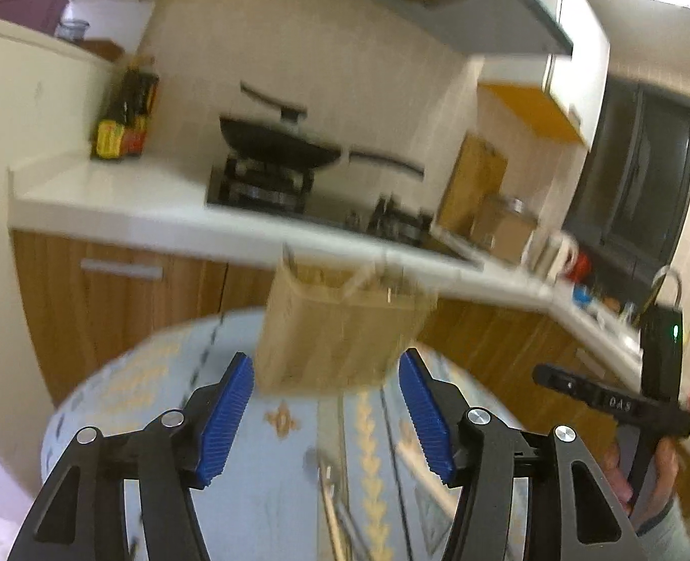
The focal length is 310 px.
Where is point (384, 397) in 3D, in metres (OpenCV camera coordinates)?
(0.054, 0.159, 0.397)

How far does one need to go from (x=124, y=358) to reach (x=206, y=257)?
0.202 metres

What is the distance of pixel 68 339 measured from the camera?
0.397 m

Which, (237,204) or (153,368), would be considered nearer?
(153,368)

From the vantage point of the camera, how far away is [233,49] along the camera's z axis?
72.1cm

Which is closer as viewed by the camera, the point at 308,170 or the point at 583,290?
the point at 308,170

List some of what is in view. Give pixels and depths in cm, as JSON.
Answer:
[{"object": "wooden holder", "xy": [343, 335], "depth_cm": 31.4}, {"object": "grey metal utensil", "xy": [358, 537], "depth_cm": 20.7}]

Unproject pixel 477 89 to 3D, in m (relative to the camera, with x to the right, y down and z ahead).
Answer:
(0.592, -0.830, 1.074)

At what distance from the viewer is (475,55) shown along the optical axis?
93.4 centimetres

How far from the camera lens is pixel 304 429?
0.305 meters

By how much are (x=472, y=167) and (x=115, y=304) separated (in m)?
1.370

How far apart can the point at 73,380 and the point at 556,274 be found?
1.711 metres

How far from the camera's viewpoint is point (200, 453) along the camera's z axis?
0.203ft

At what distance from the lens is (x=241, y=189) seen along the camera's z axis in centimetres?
64.7

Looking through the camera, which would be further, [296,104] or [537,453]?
[296,104]

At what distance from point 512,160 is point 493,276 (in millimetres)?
909

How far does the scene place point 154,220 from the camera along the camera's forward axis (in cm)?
37.3

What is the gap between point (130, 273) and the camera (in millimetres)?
394
